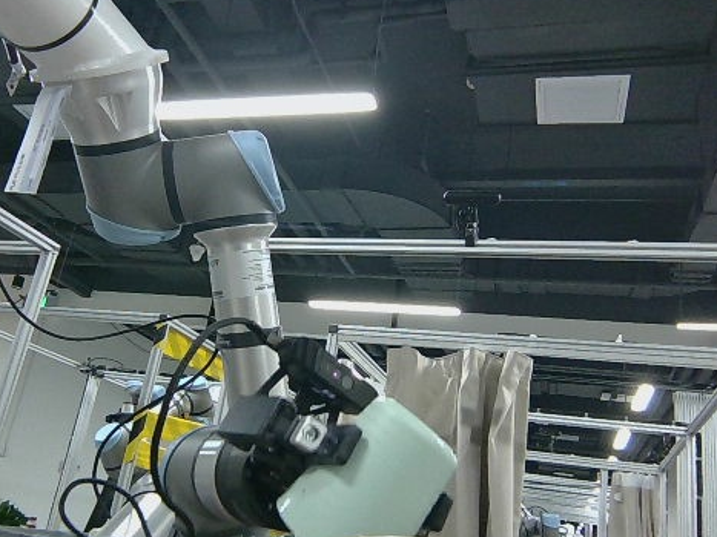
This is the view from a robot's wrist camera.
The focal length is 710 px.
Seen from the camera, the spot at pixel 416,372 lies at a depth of 2.13 metres.
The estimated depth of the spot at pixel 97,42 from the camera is 0.81 metres.
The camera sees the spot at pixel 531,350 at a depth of 2.04 metres.
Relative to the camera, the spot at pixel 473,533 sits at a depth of 1.86 metres.
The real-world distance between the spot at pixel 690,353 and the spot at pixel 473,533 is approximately 0.76 metres.
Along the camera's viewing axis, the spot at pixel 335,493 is 0.52 metres out.
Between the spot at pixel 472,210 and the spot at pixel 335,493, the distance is 1.11 metres.
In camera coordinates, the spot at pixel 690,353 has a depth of 1.97 metres.
